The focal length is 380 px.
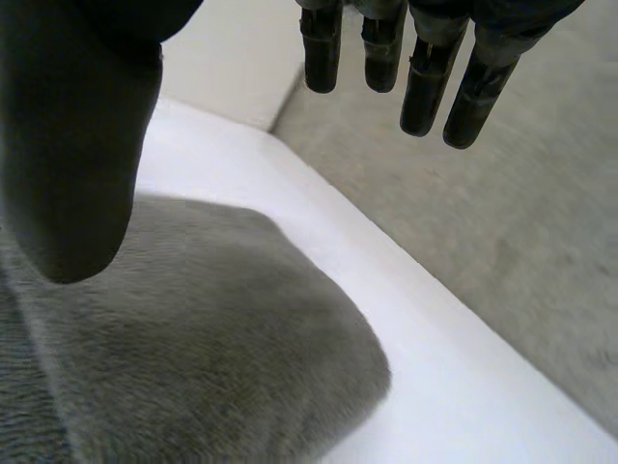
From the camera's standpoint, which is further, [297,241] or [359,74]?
[359,74]

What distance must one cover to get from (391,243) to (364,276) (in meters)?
0.203

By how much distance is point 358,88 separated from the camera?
2.618 ft

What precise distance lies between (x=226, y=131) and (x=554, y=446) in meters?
0.691

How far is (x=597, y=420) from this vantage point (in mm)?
512

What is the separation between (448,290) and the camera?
0.651 m

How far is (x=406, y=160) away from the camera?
71.9cm

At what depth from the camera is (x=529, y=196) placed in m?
0.582

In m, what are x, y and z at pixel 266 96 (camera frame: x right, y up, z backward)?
(-0.088, 0.302, -0.865)

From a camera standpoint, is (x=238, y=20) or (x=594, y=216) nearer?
(x=594, y=216)

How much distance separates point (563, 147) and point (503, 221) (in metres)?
0.136

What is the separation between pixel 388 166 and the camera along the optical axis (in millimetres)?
743

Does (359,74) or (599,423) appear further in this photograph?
(359,74)

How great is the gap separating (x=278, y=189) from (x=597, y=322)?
502mm

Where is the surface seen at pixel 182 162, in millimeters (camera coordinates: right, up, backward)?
(-171, 91, -527)

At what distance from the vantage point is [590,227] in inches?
20.92

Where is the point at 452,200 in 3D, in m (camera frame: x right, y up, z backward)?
(0.255, 0.049, -0.659)

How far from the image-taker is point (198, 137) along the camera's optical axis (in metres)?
0.632

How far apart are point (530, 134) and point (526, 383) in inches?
14.40

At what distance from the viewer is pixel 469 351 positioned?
0.496m

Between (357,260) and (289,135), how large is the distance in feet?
1.537
